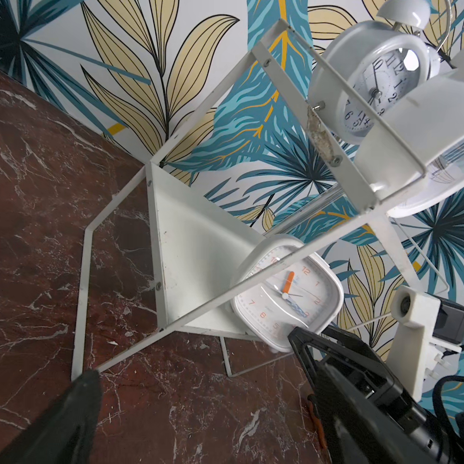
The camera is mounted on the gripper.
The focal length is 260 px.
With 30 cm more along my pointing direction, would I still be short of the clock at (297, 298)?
no
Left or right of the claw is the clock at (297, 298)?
right
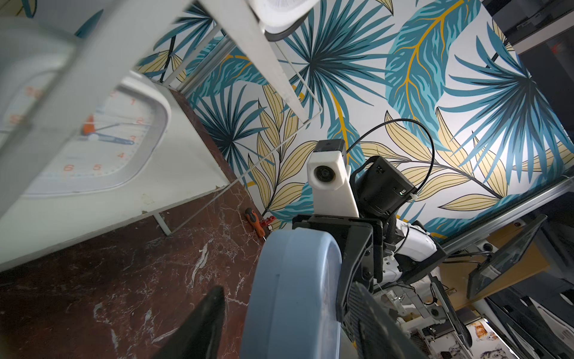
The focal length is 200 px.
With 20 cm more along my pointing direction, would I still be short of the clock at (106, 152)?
no
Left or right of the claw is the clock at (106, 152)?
left
